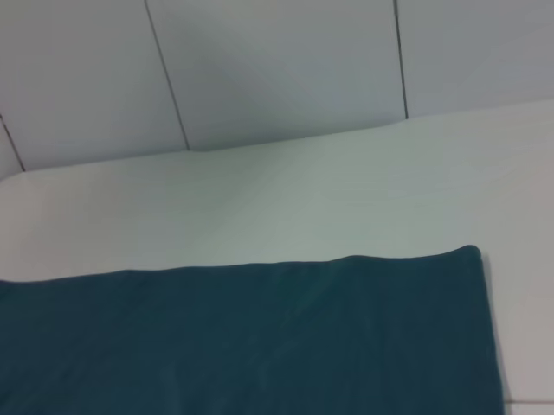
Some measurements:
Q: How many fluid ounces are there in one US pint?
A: 16 fluid ounces
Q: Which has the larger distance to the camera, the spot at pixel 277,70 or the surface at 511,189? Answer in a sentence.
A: Between the surface at 511,189 and the spot at pixel 277,70, the one that lies farther from the camera is the spot at pixel 277,70.
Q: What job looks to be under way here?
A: Possibly folding or smoothing cloth
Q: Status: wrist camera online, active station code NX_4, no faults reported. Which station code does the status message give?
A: NX_4
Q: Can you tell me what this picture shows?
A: A dark teal piece of fabric lies on a plain white surface, with pale grey panels separated by dark seams behind it.
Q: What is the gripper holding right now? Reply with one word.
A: Nothing
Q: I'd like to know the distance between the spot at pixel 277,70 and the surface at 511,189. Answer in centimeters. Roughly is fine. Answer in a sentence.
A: The distance from the spot at pixel 277,70 to the surface at 511,189 is 44 centimetres.
